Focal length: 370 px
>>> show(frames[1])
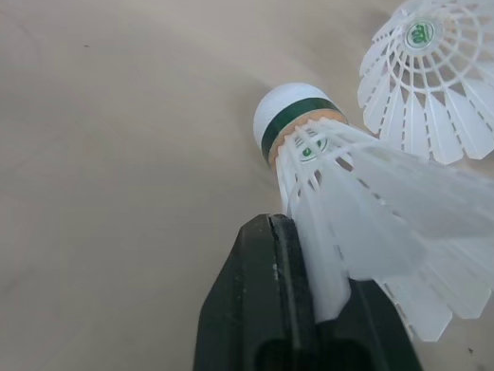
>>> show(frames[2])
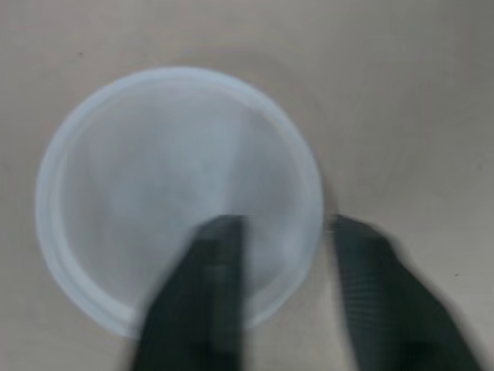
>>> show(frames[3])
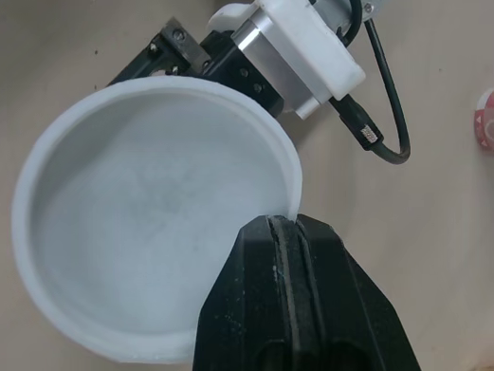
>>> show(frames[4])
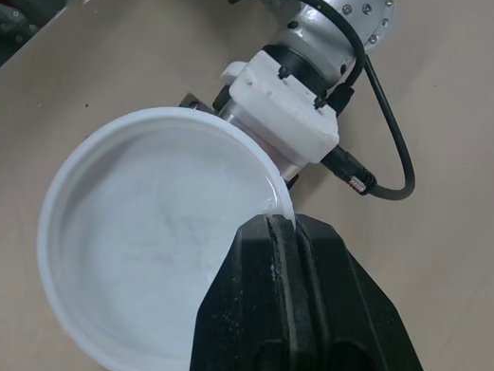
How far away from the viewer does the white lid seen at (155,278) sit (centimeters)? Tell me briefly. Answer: Roughly 10.1 cm from the viewpoint.
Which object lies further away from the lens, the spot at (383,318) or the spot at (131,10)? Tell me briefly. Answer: Looks like the spot at (131,10).
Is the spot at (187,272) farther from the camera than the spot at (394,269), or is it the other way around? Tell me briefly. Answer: the spot at (394,269)
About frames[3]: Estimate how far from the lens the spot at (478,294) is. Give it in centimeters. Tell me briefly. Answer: Roughly 34.5 cm.
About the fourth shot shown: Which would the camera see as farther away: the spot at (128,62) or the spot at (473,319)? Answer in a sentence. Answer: The spot at (473,319) is farther.
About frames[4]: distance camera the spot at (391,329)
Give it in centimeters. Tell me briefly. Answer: About 6.0 cm.
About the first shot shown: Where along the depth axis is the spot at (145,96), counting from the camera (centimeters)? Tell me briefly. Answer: About 12.4 cm.
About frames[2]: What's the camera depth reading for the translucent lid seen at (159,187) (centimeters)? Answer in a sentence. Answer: I'd say 10.3 cm.
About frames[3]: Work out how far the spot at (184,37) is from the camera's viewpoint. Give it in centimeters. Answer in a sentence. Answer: I'd estimate 16.8 cm.
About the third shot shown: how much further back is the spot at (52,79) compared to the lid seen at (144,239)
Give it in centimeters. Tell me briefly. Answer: About 10.1 cm further away.
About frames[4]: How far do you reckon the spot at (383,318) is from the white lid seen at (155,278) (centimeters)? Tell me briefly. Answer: Roughly 6.2 cm in a straight line.
